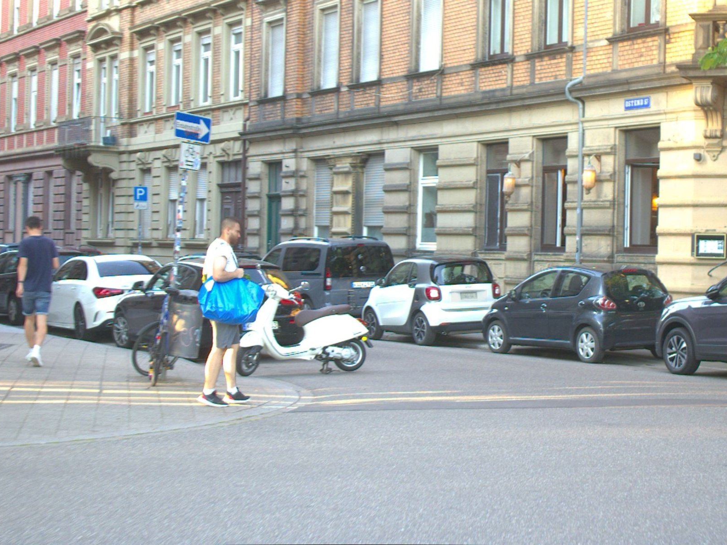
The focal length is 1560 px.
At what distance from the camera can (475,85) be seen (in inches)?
1289

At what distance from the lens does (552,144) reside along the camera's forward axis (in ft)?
99.9

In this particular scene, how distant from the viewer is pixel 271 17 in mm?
41411

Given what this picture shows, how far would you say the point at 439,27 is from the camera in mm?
34487

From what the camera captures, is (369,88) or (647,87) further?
(369,88)

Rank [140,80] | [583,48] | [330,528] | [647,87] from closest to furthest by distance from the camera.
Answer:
[330,528] → [647,87] → [583,48] → [140,80]

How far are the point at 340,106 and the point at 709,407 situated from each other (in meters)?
23.2

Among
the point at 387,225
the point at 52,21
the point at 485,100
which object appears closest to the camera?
the point at 485,100

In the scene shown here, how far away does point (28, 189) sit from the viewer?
62.6 m

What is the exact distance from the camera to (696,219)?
86.0 ft

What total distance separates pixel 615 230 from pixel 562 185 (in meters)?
2.63

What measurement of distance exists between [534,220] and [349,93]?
850 cm

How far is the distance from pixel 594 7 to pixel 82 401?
16795 mm

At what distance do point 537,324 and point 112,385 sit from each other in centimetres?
948

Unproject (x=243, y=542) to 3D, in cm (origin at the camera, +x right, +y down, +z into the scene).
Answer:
(-60, 136, 787)

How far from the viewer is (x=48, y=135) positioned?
59.3 m

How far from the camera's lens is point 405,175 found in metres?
35.3

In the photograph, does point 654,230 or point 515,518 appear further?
point 654,230

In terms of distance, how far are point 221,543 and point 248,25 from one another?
3677 cm

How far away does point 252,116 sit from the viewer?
42847mm

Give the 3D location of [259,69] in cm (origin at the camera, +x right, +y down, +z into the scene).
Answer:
(-285, -553, 4260)

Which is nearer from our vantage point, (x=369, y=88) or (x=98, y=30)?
(x=369, y=88)

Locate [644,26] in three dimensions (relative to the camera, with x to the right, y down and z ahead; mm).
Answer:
(5006, -4361, 27780)
